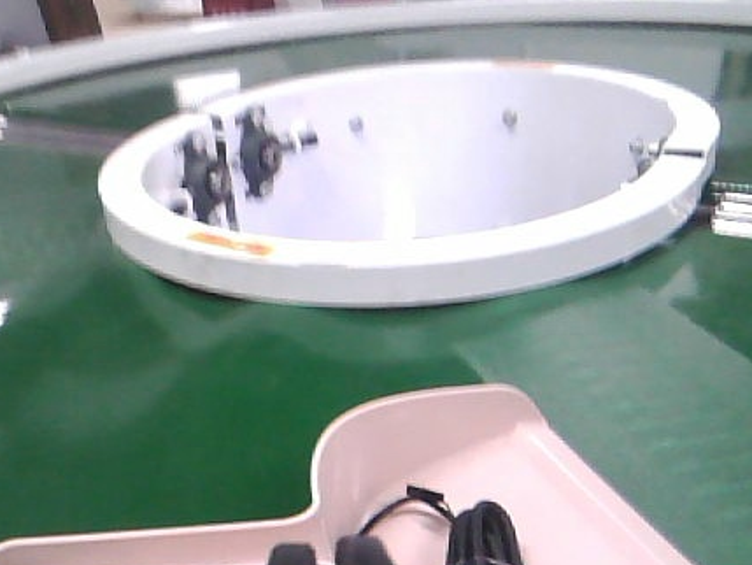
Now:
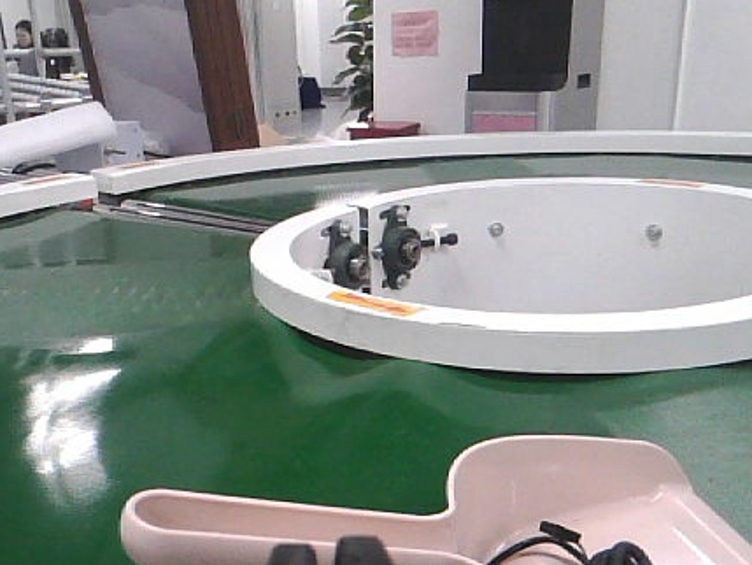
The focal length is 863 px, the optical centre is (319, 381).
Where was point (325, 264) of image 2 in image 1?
[182, 183]
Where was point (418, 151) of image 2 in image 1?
[272, 35]
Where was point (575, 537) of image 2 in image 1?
[440, 497]
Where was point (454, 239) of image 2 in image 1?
[314, 139]
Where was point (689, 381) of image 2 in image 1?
[544, 299]
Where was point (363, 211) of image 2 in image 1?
[217, 121]
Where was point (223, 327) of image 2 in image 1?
[79, 274]
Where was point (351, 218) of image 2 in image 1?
[204, 131]
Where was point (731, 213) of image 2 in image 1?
[582, 96]
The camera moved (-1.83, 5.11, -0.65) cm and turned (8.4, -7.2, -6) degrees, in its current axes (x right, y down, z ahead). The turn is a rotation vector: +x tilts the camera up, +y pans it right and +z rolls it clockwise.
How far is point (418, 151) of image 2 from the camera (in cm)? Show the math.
Same point in image 1: (272, 35)
Lens distortion: small
Without the rotation = (272, 35) rotated by (-8.4, 7.2, 6) degrees = (409, 176)
Shift in y = 176 - 151 = 25 px
Pixels from centre = 176 - 381 = -205 px
Depth = (focal length × move down - pixels from centre × move ahead) / shift = (863 × 5.11 - (-205) × (-0.65)) / 25 = (4409.93 - 133.25) / 25 = 4276.68 / 25 = 171.1 cm
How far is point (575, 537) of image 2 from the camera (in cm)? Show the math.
Same point in image 1: (440, 497)
Lens distortion: small
Without the rotation = (440, 497) rotated by (-8.4, 7.2, 6) degrees = (538, 653)
Shift in y = 653 - 537 = 116 px
Pixels from centre = 653 - 381 = 272 px
Depth = (focal length × move down - pixels from centre × move ahead) / shift = (863 × 5.11 - 272 × (-0.65)) / 116 = (4409.93 - (-176.8)) / 116 = 4586.73 / 116 = 39.5 cm
